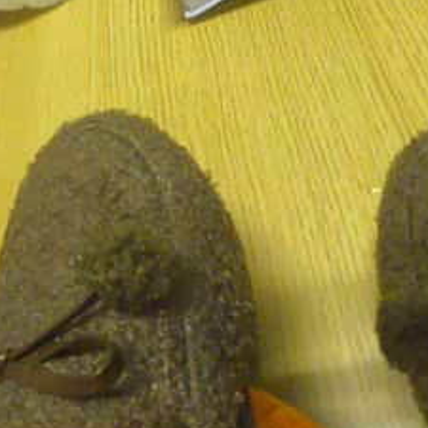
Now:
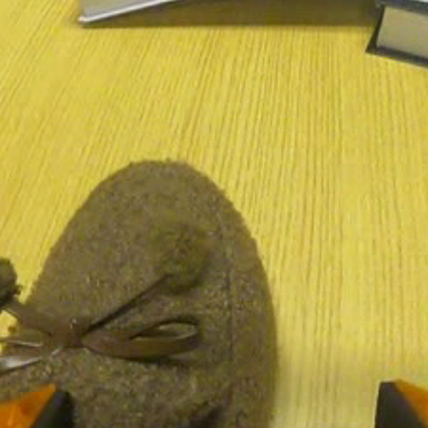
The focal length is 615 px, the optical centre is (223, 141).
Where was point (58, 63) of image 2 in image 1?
[190, 69]
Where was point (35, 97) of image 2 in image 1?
[207, 105]
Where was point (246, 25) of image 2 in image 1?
out of view
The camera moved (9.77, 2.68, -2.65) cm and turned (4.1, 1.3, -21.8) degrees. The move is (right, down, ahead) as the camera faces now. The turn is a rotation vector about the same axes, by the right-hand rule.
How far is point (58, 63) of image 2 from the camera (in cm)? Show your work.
Match in image 1: (190, 69)
Lens distortion: too large to triangulate
Depth ≈ 36.7 cm
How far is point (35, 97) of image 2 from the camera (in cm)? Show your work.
Match in image 1: (207, 105)
Lens distortion: too large to triangulate
Depth ≈ 34.2 cm
